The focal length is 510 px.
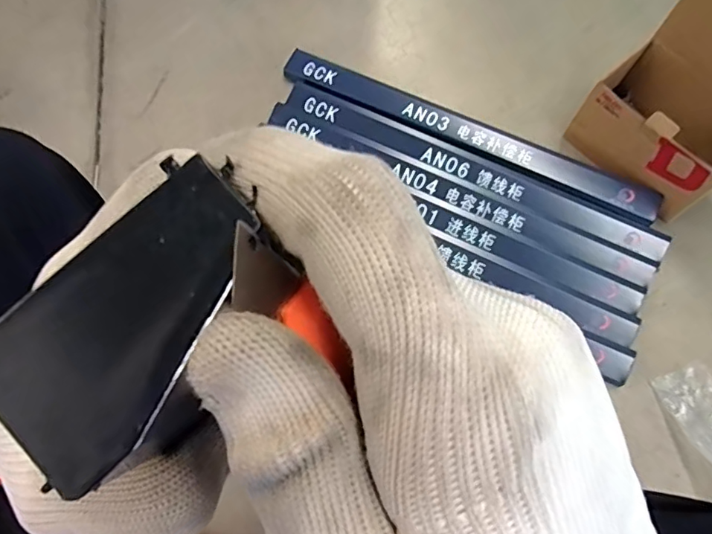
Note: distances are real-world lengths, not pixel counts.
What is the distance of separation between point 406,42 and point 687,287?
81.2 centimetres

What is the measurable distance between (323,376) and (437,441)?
0.025 metres

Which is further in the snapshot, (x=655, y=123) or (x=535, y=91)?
(x=535, y=91)

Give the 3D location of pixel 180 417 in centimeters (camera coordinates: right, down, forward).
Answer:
(-5.0, 4.3, 14.5)

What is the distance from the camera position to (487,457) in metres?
0.088

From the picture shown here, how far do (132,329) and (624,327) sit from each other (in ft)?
3.157

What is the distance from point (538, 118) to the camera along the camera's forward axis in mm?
1109

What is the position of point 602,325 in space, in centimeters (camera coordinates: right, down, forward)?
(44.4, 10.5, 91.4)

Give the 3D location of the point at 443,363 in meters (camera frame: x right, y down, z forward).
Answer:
(0.015, 0.017, 0.088)

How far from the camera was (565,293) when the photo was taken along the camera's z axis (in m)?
0.943

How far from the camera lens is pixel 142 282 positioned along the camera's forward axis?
98 millimetres

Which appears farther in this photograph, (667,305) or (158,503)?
(667,305)

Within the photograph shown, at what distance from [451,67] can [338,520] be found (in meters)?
1.226

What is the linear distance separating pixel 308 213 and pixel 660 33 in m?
1.149

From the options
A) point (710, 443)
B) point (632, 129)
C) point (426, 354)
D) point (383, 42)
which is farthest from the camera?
point (383, 42)

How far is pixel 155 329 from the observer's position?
9.6cm

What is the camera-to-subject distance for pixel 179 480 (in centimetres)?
13.4

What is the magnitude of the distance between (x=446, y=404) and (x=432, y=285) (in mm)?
21

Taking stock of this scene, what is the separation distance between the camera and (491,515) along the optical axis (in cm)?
8.7

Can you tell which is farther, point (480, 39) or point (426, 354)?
point (480, 39)

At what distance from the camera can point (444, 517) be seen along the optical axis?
0.288 feet

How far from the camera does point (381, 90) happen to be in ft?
3.570

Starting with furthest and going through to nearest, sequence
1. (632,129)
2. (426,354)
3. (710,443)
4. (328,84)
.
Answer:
(328,84) > (632,129) > (710,443) > (426,354)
